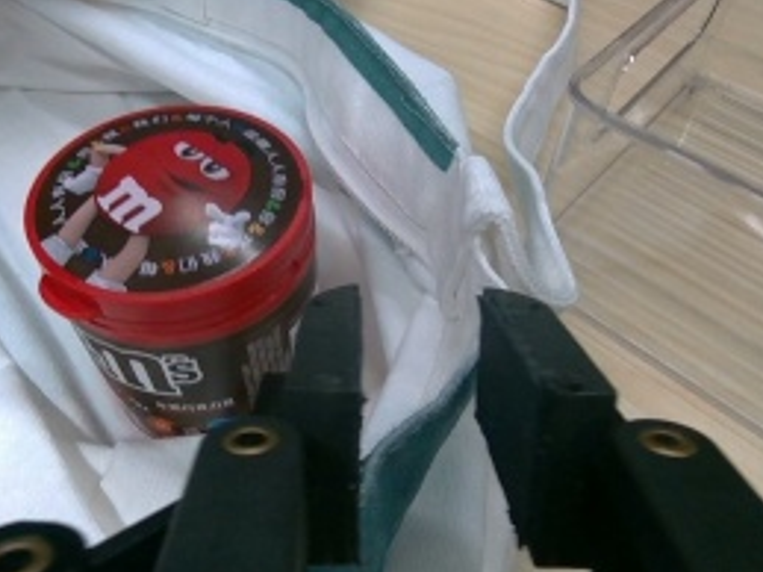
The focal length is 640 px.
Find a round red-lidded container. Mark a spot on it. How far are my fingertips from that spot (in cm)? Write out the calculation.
Where the fingertips would meet: pixel (414, 337), depth ≈ 11.2 cm
Round red-lidded container: pixel (172, 199), depth ≈ 14.1 cm
Ahead = object depth - fingertip depth = 14.1 - 11.2 = 2.9 cm
Right of the fingertips ≈ -5.1 cm
Down from the fingertips ≈ -2.9 cm
Distance = √(ahead² + right² + down²) = √(2.9² + (-5.1)² + (-2.9)²) = 6.5 cm
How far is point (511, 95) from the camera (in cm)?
28.4
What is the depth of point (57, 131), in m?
0.266
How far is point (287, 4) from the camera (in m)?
0.206
